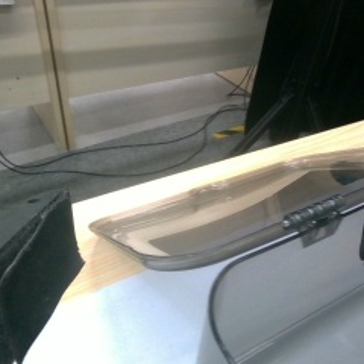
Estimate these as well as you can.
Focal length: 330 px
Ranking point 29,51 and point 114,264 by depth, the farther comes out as point 29,51.
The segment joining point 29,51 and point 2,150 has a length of 0.5 m.
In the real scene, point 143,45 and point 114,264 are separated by 1.3 m, point to point.
